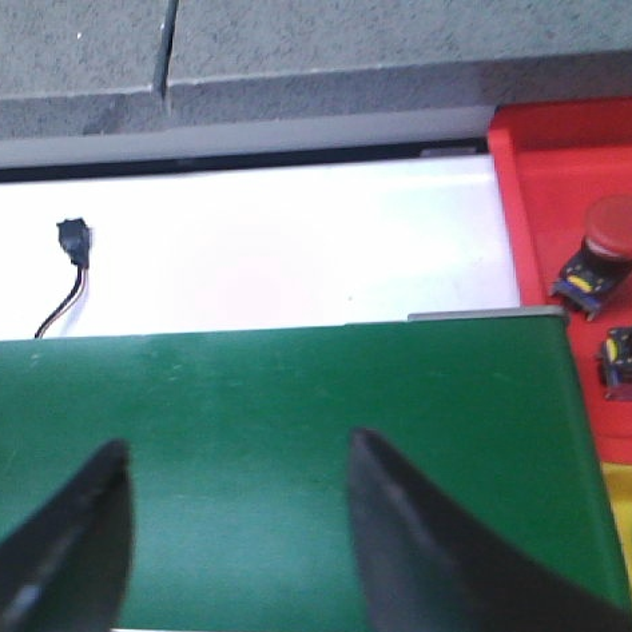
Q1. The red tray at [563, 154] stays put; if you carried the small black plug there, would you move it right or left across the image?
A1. right

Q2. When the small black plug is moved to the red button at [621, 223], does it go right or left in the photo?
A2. right

